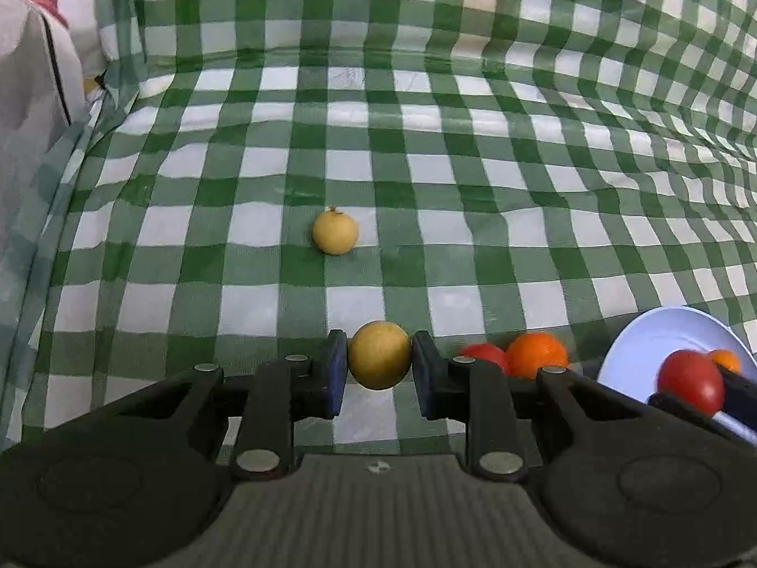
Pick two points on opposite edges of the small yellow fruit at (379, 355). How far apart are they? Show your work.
True size ≈ 2.5 cm
Edge pixels: (379, 320), (379, 389)
Apparent size = 389 - 320 = 69 px
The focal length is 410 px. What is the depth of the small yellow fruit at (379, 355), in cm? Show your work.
Depth = focal length × true size / apparent size = 410 × 2.5 / 69 = 14.9 cm
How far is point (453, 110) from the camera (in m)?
0.348
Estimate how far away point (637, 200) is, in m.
0.325
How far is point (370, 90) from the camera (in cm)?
35.9
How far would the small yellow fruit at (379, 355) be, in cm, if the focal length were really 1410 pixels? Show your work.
Depth = focal length × true size / apparent size = 1410 × 2.5 / 69 = 51.1 cm
